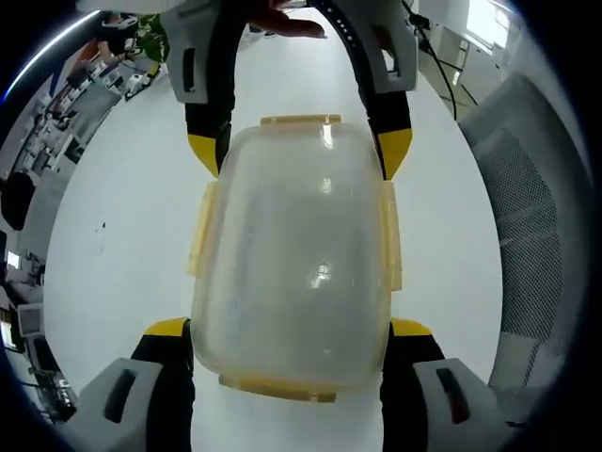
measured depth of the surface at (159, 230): 0.205 m.
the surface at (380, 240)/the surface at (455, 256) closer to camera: The surface at (380, 240).
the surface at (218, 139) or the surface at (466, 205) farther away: The surface at (466, 205).
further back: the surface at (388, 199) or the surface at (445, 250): The surface at (445, 250).
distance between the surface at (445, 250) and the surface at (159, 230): 0.322 m.
